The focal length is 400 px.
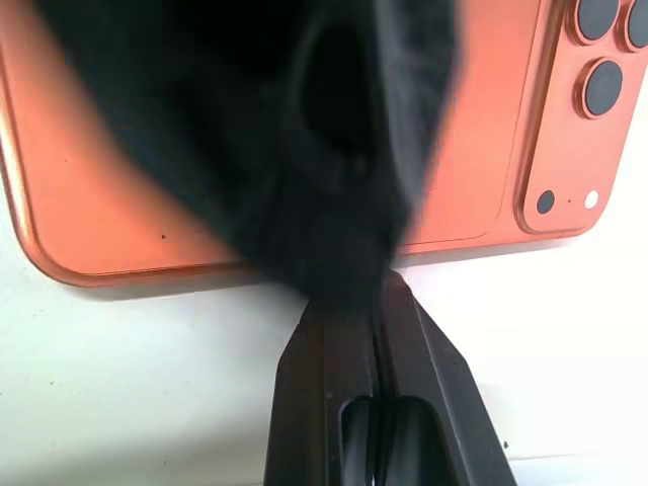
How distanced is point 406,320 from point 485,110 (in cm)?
6.6

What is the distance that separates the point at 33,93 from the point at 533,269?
0.149 meters

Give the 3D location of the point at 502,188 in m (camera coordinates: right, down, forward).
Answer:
(0.053, -0.016, 0.115)

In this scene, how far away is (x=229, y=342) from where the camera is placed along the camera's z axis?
0.108 meters

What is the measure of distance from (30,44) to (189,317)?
0.068 meters

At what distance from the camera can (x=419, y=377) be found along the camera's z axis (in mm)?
60

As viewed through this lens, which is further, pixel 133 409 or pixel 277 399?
pixel 133 409

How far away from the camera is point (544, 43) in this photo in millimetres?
104

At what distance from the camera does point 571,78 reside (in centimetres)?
10.9

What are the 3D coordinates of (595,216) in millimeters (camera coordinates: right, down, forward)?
(90, -9, 129)

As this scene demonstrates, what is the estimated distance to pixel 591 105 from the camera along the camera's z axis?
0.112m

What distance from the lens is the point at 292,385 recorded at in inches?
2.42

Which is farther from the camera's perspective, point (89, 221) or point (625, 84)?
point (625, 84)

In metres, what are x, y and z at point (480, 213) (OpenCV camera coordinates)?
(0.046, -0.009, 0.114)

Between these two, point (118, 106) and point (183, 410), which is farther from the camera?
point (183, 410)

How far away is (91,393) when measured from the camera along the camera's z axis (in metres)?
0.099

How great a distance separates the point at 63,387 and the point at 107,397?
0.035 feet

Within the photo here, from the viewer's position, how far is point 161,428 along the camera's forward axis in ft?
0.335

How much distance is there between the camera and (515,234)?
123 mm
